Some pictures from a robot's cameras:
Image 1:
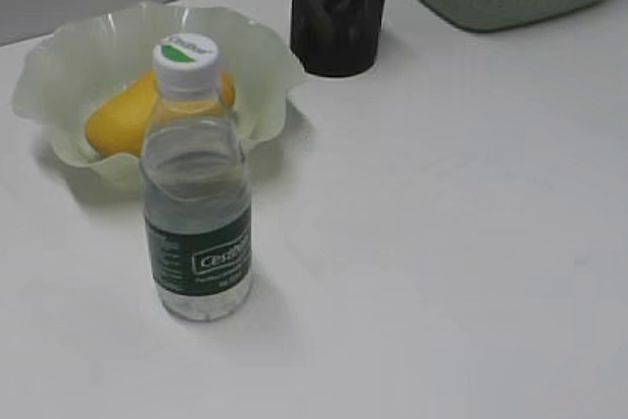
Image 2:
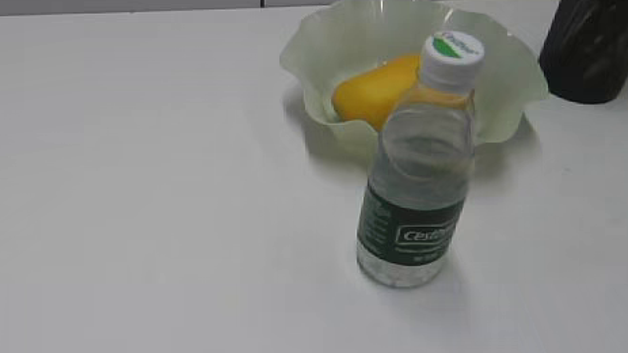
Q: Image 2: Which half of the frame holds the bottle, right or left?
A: Right
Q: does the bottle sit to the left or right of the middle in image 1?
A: Left
